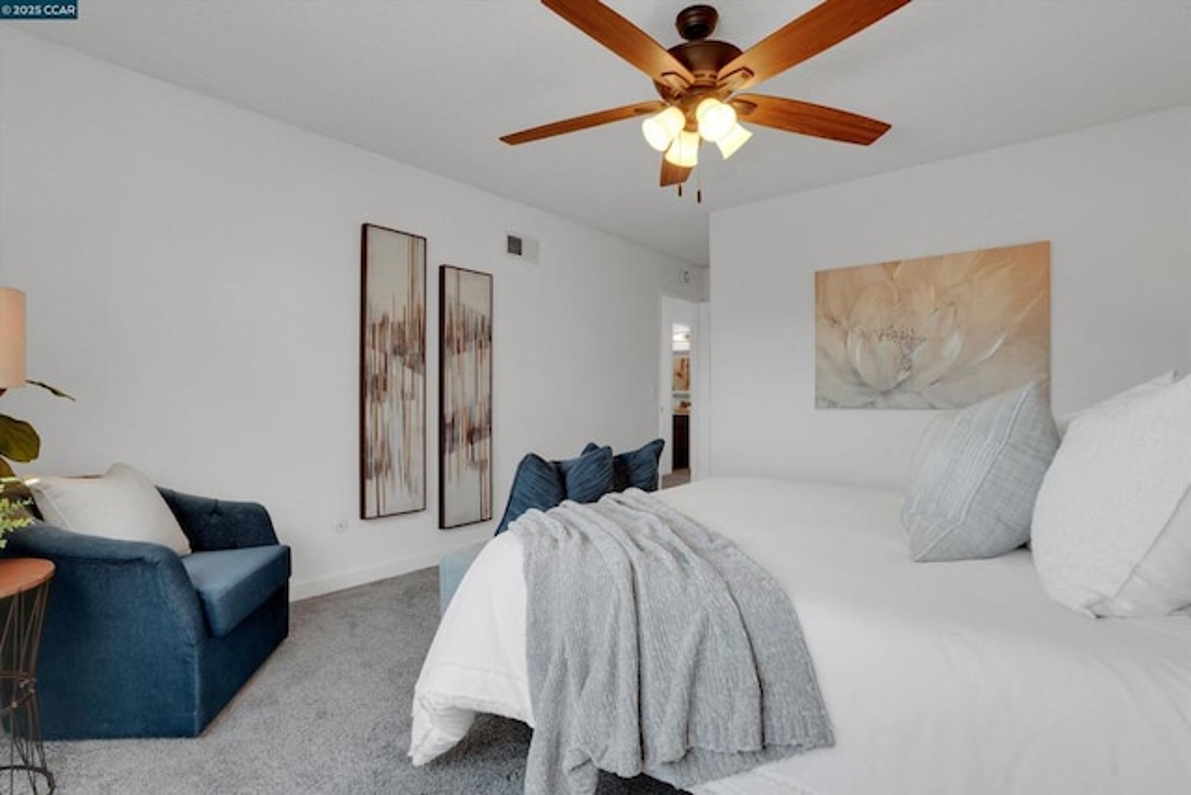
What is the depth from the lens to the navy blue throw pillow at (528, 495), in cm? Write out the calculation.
Opposite edges: (528, 453), (501, 532)
Actual span parallel to the image plane ≈ 31.4 cm
Span in pixels = √((528 − 501)² + (532 − 453)²) = 83 px
Focal length ≈ 580 px
Depth = focal length × actual span / span in pixels = 580 × 31.4 / 83 = 219.4 cm
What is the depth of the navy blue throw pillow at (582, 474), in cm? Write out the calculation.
Opposite edges: (592, 445), (592, 502)
Actual span parallel to the image plane ≈ 22.4 cm
Span in pixels = 502 − 445 = 57 px
Depth = focal length × actual span / span in pixels = 580 × 22.4 / 57 = 227.9 cm
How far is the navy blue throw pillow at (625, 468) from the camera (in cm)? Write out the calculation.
Opposite edges: (581, 453), (664, 448)
Actual span parallel to the image plane ≈ 37.9 cm
Span in pixels = √((664 − 581)² + (453 − 448)²) = 83 px
Depth = focal length × actual span / span in pixels = 580 × 37.9 / 83 = 264.8 cm
